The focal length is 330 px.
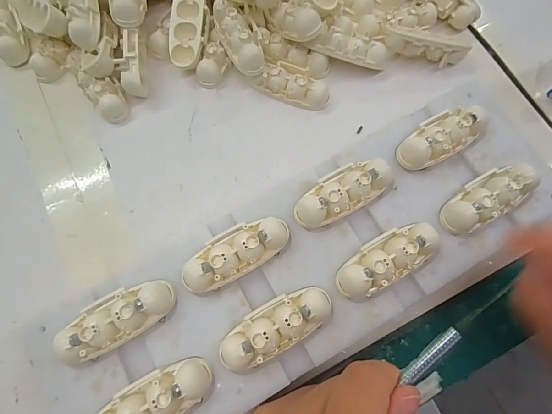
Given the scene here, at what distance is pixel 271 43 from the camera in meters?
0.244

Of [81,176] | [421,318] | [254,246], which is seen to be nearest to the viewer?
[254,246]

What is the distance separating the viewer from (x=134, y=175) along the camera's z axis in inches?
9.06

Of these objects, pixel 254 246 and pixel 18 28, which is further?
pixel 18 28

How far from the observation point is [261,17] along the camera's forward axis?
0.814 feet

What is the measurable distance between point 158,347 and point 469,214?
0.617 feet

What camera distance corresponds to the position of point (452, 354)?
0.200 m

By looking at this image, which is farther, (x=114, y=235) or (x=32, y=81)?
(x=32, y=81)

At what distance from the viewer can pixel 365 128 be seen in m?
0.241

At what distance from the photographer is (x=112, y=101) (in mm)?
232

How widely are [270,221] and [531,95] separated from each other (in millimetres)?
222

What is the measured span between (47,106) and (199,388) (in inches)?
8.66

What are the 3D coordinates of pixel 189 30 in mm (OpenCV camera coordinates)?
(-62, -126, 239)

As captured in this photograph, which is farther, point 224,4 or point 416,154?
point 224,4

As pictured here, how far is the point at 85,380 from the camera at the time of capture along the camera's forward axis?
0.178 m

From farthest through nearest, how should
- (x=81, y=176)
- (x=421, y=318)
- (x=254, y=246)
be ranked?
(x=81, y=176) > (x=421, y=318) > (x=254, y=246)

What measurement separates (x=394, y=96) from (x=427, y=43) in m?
0.040

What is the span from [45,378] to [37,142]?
153 mm

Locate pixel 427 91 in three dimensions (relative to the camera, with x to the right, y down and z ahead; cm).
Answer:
(11.5, -8.7, 25.2)

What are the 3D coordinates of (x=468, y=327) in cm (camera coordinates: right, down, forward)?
(11.8, 7.4, 20.3)

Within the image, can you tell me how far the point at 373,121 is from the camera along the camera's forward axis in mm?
242

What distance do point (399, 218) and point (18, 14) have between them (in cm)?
31.2

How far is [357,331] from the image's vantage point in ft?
0.599
